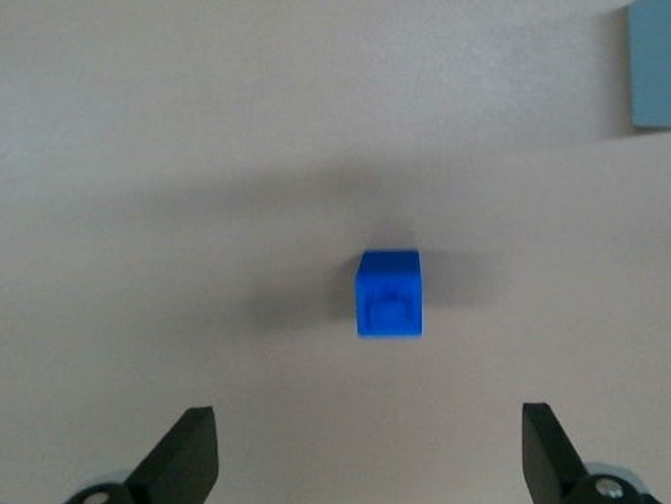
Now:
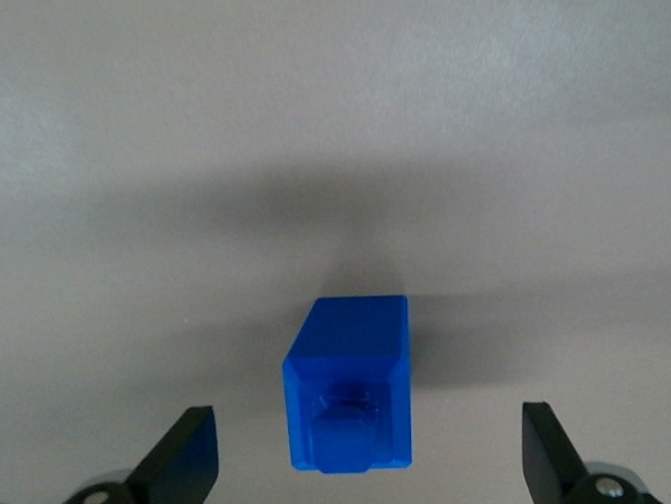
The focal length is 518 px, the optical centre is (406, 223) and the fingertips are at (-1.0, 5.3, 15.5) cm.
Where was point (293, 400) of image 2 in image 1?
[362, 295]
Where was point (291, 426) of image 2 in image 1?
[358, 311]
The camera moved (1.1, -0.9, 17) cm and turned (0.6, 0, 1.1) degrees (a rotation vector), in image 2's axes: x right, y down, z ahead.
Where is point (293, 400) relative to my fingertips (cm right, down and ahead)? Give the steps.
In image 1: (362, 295)
Lens distortion: small
Corrected for the turn = (362, 295) rotated by (-0.6, 0, -1.1) degrees = (363, 301)
Shift in y = 301 - 400 = -99 px
Pixels from centre = 301 - 223 = 78 px
Depth = (focal length × move down - pixels from centre × move ahead) / shift = (518 × (-0.9) - 78 × 17) / (-99) = (-466.2 - 1326) / (-99) = -1792.2 / (-99) = 18.1 cm
Right of the camera = (x - centre x) × depth / focal length = (293 - 406) × 18.1 / 518 = -3.9 cm
Down from the camera = (y - centre y) × depth / focal length = (400 - 223) × 18.1 / 518 = 6.2 cm
From the fingertips = (right, down, depth) - fingertips = (-3.9, 6.2, 18.1) - (-1.0, 5.3, 15.5) = (-2.9, 0.9, 2.6) cm
Between the fingers? no
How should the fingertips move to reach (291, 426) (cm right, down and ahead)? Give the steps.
In image 1: (358, 311)
Lens distortion: small
Corrected for the turn = (358, 311) rotated by (-0.6, 0, -1.1) degrees = (360, 317)
Shift in y = 317 - 426 = -109 px
Pixels from centre = 317 - 223 = 94 px
Depth = (focal length × move down - pixels from centre × move ahead) / shift = (518 × (-0.9) - 94 × 17) / (-109) = (-466.2 - 1598) / (-109) = -2064.2 / (-109) = 18.9 cm
Right of the camera = (x - centre x) × depth / focal length = (291 - 406) × 18.9 / 518 = -4.2 cm
Down from the camera = (y - centre y) × depth / focal length = (426 - 223) × 18.9 / 518 = 7.4 cm
From the fingertips = (right, down, depth) - fingertips = (-4.2, 7.4, 18.9) - (-1.0, 5.3, 15.5) = (-3.2, 2.1, 3.4) cm
Between the fingers? no
